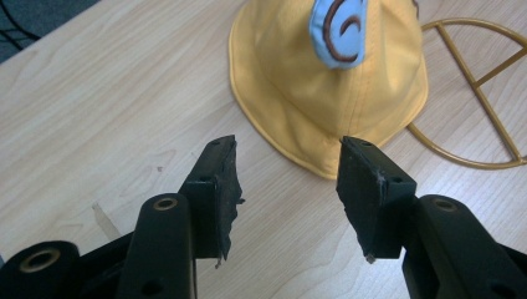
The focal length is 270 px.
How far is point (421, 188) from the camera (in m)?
0.232
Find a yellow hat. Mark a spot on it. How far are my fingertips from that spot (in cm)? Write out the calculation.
Where the fingertips would meet: pixel (286, 167), depth ≈ 11.4 cm
Yellow hat: pixel (318, 92), depth ≈ 18.2 cm
Forward = object depth - fingertip depth = 18.2 - 11.4 = 6.8 cm
Right of the fingertips ≈ 2.8 cm
Down from the fingertips ≈ -4.6 cm
Straight-line distance = sqrt(forward^2 + right^2 + down^2) = sqrt(6.8^2 + 2.8^2 + (-4.6)^2) = 8.7 cm
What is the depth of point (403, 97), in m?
0.191
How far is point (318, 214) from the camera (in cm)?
22.9
